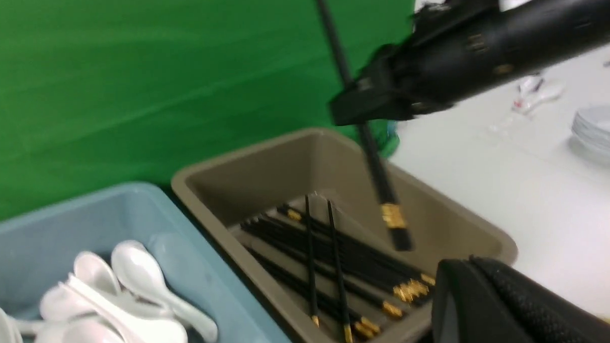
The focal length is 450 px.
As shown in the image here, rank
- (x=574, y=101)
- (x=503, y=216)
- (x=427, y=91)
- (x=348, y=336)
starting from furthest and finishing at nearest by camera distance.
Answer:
(x=574, y=101), (x=503, y=216), (x=348, y=336), (x=427, y=91)

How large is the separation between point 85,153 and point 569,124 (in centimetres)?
76.7

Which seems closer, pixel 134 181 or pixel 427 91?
pixel 427 91

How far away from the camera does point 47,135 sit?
0.386 m

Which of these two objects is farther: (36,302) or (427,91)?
(36,302)

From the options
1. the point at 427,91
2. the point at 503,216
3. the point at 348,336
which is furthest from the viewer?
the point at 503,216

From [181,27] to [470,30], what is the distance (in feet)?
0.900

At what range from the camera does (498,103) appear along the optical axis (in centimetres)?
87.1

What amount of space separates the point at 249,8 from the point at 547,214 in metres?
0.449

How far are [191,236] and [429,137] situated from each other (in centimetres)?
48.3

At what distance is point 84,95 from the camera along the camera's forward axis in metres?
0.392

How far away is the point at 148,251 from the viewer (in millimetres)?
448

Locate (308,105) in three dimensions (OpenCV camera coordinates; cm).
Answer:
(0.4, -8.4, 58.1)

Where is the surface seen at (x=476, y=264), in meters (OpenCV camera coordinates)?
(0.041, 0.023, 0.110)

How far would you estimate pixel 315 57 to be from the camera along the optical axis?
1.812 feet

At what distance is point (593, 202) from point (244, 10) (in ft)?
1.689

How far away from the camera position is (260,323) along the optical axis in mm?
334

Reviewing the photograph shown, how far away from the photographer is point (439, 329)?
0.110m

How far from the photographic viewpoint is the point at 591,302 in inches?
18.52

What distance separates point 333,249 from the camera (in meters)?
0.517

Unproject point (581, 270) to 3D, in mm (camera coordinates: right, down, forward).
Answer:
(307, 111, 509)

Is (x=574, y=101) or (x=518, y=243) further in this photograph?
(x=574, y=101)

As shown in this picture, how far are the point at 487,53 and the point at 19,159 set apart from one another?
0.365 metres
